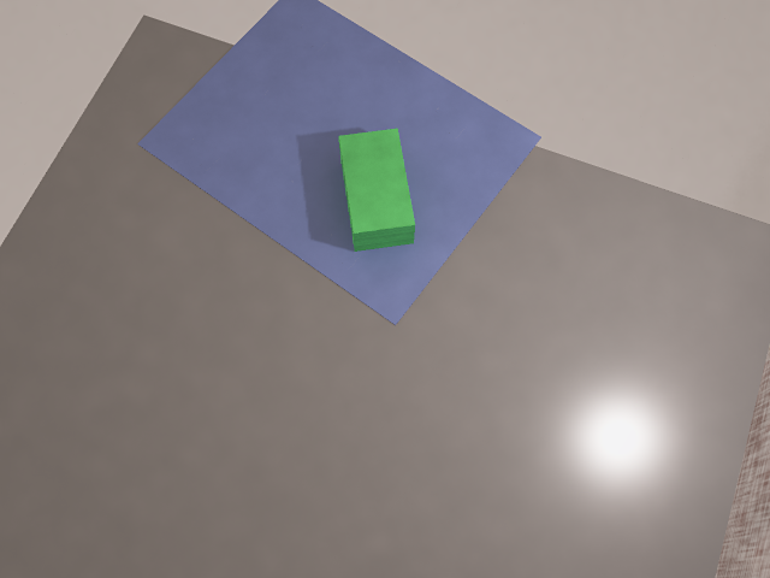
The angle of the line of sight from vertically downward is 21°.
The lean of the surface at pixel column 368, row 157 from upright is 90°.
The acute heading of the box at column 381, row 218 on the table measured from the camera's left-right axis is 81°.
